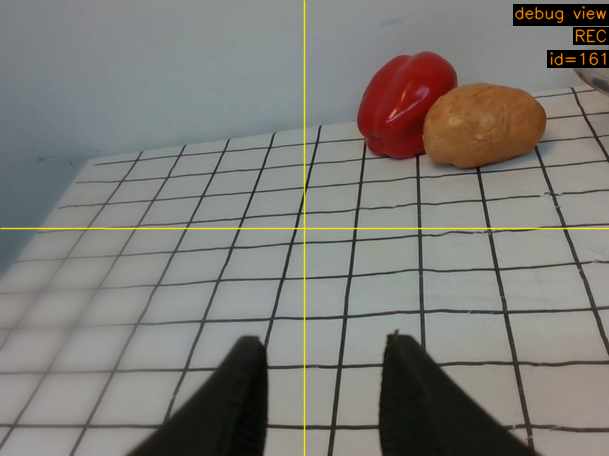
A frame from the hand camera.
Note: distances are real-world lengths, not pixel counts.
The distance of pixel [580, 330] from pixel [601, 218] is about 106 mm.
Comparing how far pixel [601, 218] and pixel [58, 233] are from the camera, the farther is pixel [58, 233].
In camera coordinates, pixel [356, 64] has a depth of 569 mm.
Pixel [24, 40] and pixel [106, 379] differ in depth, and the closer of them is pixel [106, 379].
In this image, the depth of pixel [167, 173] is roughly 569 mm.
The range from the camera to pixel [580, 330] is 312 mm.
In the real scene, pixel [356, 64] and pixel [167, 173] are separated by 216 mm, point to point.
